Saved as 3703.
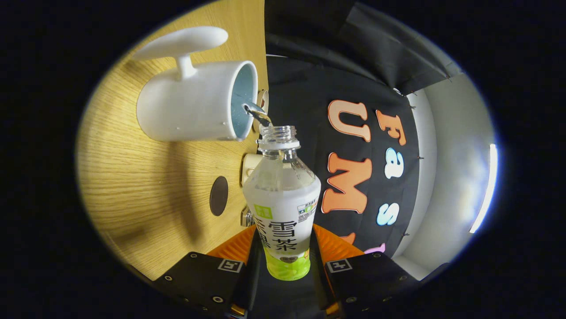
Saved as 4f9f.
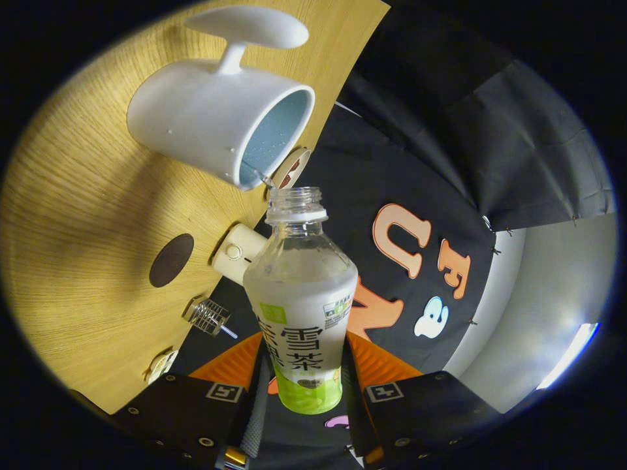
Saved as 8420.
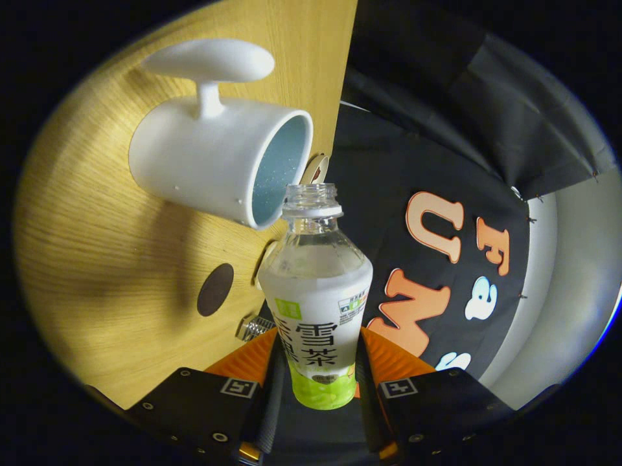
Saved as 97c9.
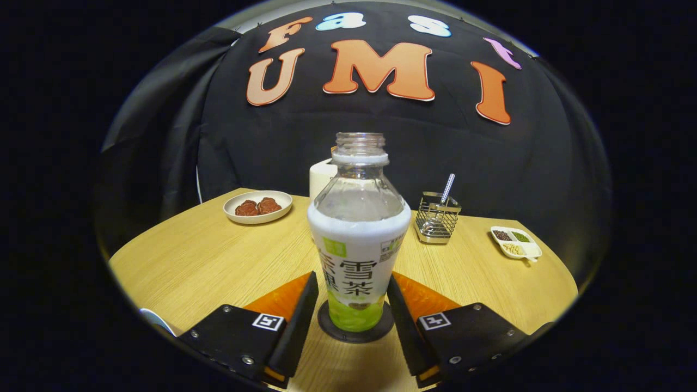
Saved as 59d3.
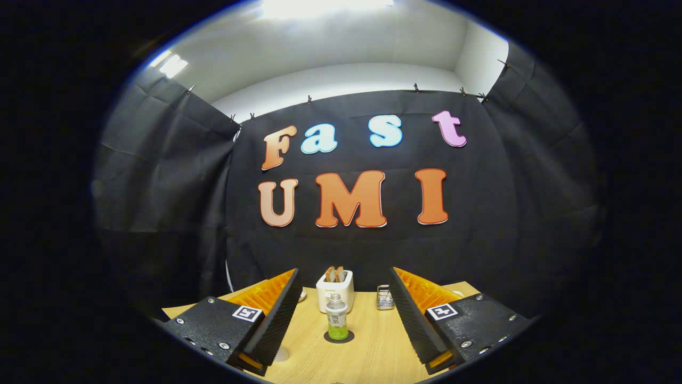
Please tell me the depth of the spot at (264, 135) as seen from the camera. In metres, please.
1.139 meters
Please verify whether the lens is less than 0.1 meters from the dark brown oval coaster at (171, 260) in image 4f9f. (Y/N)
N
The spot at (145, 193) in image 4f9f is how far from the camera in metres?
0.155 meters
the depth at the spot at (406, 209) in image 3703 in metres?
0.823 meters
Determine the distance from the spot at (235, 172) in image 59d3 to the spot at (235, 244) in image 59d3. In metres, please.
0.599 meters
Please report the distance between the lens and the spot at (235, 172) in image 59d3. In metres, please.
1.108 meters
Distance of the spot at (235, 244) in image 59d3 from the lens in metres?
0.980 meters
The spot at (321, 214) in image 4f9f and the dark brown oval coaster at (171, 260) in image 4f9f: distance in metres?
0.284 meters
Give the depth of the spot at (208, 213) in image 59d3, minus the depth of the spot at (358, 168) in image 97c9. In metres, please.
0.821 meters
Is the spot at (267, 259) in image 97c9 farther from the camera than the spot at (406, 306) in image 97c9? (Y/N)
Y
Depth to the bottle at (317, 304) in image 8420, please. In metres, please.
0.087 meters
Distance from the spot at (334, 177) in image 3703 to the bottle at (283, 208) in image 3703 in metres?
0.688 meters
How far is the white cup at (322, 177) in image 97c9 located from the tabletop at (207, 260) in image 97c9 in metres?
0.280 meters
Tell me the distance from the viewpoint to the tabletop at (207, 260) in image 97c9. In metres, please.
0.226 meters
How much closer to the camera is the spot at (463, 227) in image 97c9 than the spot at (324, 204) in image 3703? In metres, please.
0.339 meters
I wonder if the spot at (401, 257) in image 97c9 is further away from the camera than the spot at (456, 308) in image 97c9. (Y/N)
Y
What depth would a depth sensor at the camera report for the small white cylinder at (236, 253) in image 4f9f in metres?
0.421 meters
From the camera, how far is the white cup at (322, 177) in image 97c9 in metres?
0.282 meters
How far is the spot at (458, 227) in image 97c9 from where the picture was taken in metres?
0.375 meters
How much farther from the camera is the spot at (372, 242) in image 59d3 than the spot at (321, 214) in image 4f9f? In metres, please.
0.677 meters
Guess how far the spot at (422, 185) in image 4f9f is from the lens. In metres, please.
0.939 meters
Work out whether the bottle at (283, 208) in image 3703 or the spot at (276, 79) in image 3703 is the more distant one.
the spot at (276, 79) in image 3703
